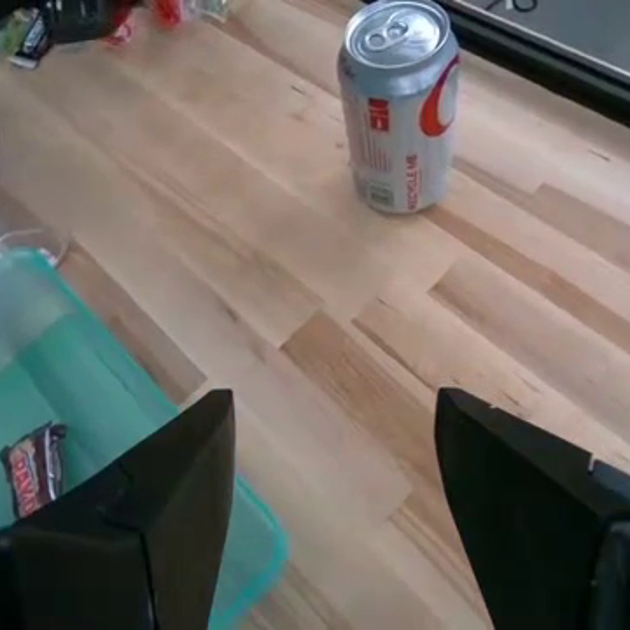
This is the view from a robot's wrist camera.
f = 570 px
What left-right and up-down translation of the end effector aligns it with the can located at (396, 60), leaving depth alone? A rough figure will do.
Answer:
right: 4cm, then up: 8cm
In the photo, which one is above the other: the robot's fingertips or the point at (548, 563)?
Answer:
the robot's fingertips
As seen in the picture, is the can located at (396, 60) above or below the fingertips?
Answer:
above
